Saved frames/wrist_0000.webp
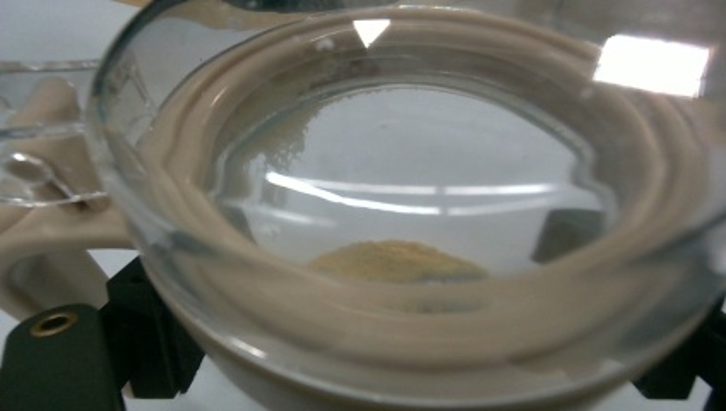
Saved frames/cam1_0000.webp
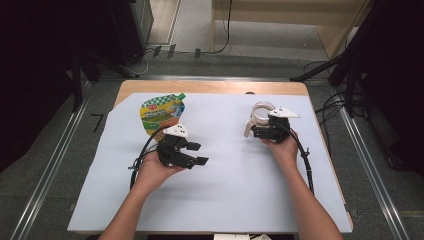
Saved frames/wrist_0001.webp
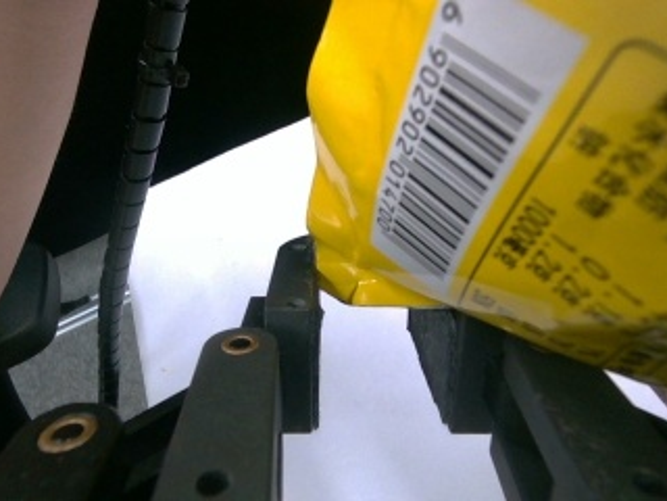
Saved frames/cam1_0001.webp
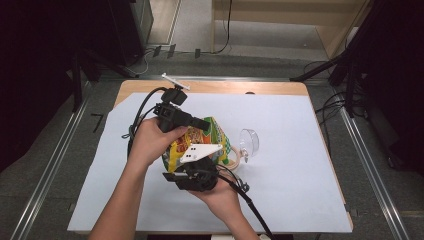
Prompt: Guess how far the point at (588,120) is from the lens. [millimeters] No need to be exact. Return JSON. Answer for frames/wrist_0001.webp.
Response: {"value_mm": 56}

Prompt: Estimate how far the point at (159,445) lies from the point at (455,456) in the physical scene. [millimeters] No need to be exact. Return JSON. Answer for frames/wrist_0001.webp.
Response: {"value_mm": 166}

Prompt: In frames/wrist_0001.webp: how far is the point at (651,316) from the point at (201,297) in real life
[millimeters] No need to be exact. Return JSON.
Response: {"value_mm": 255}

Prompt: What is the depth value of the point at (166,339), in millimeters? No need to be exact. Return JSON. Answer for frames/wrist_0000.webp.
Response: {"value_mm": 72}

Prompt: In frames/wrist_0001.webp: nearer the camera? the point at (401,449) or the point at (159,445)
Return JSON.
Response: {"value": "point at (159,445)"}

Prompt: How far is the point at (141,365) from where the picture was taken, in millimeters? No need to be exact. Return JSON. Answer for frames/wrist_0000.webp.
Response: {"value_mm": 72}

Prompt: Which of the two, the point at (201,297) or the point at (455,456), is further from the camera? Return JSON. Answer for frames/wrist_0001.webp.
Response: {"value": "point at (201,297)"}

